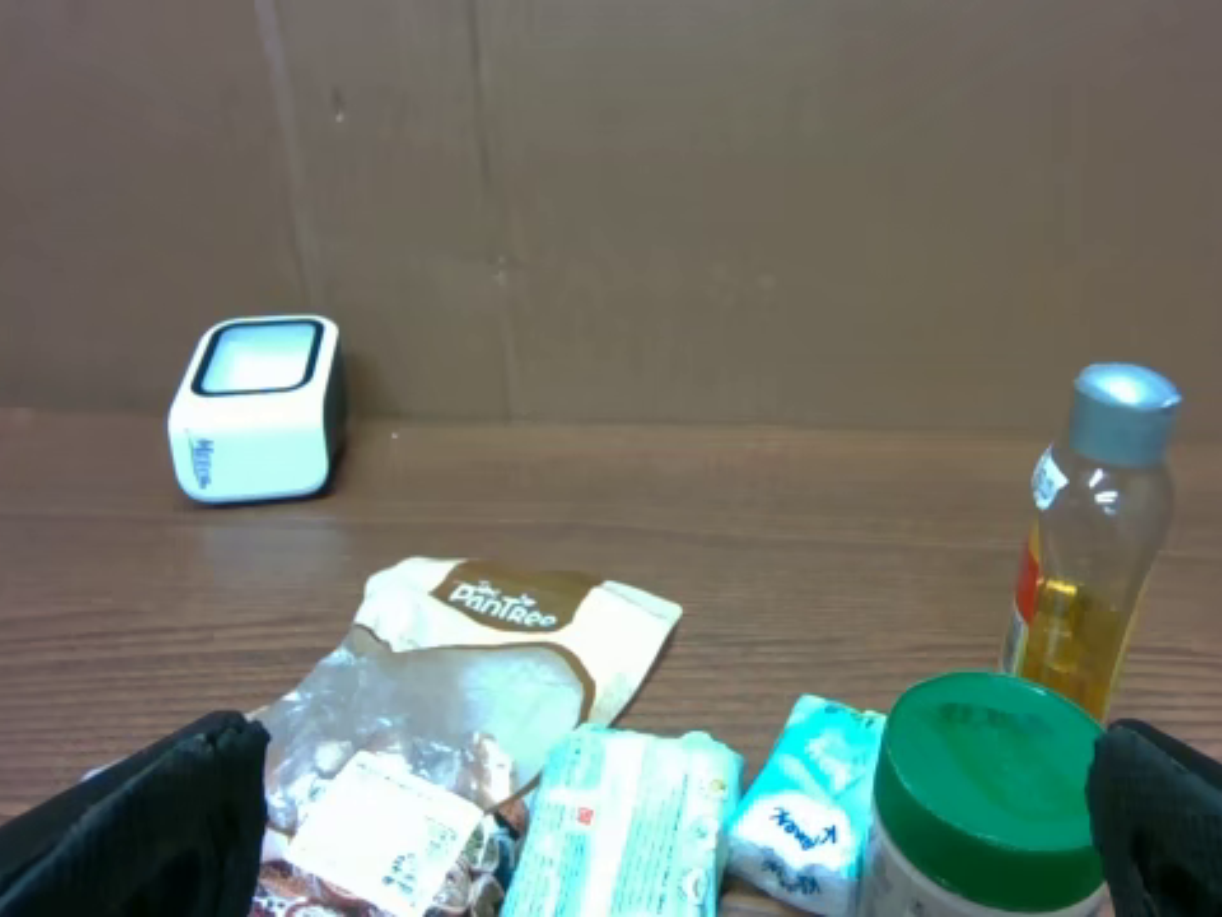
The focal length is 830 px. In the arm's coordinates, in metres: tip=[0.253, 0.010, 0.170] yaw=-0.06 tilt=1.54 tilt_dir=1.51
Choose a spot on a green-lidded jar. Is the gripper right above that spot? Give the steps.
Green-lidded jar: at (983, 852)
Spot straight below the gripper: below the image
Gap right in the image ~ 0.071 m
Gap up in the image ~ 0.068 m
Image right, in the arm's axes = (cos(yaw), sin(yaw)) = (cos(-0.06), sin(-0.06)) = (0.998, -0.060)
Image up, in the arm's axes = (-sin(yaw), cos(yaw)) = (0.060, 0.998)
Move = gap right * image right + gap up * image up = 0.071 * (0.998, -0.060) + 0.068 * (0.060, 0.998) = (0.075, 0.064) m
Target = tip + move = (0.253, 0.010) + (0.075, 0.064) = (0.328, 0.074) m
Distance to move = sqrt(0.075**2 + 0.064**2) = 0.099 m
Lined up (within 0.02 m)? 0.099 >= 0.02, so no
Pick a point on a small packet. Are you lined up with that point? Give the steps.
Small packet: at (637, 790)
Spot straight below the gripper: below the image
Gap right in the image ~ -0.019 m
Gap up in the image ~ 0.131 m
Image right, in the arm's axes = (cos(yaw), sin(yaw)) = (cos(-0.06), sin(-0.06)) = (0.998, -0.060)
Image up, in the arm's axes = (-sin(yaw), cos(yaw)) = (0.060, 0.998)
Move = gap right * image right + gap up * image up = -0.019 * (0.998, -0.060) + 0.131 * (0.060, 0.998) = (-0.011, 0.132) m
Target = tip + move = (0.253, 0.010) + (-0.011, 0.132) = (0.242, 0.142) m
Distance to move = sqrt((-0.011)**2 + 0.132**2) = 0.132 m
Lined up (within 0.02 m)? 0.132 >= 0.02, so no
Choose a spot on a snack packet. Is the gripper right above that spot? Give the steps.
Snack packet: at (495, 653)
Spot straight below the gripper: below the image
Gap right in the image ~ -0.087 m
Gap up in the image ~ 0.213 m
Image right, in the arm's axes = (cos(yaw), sin(yaw)) = (cos(-0.06), sin(-0.06)) = (0.998, -0.060)
Image up, in the arm's axes = (-sin(yaw), cos(yaw)) = (0.060, 0.998)
Move = gap right * image right + gap up * image up = -0.087 * (0.998, -0.060) + 0.213 * (0.060, 0.998) = (-0.074, 0.218) m
Target = tip + move = (0.253, 0.010) + (-0.074, 0.218) = (0.179, 0.228) m
Distance to move = sqrt((-0.074)**2 + 0.218**2) = 0.230 m
Lined up (within 0.02 m)? 0.230 >= 0.02, so no
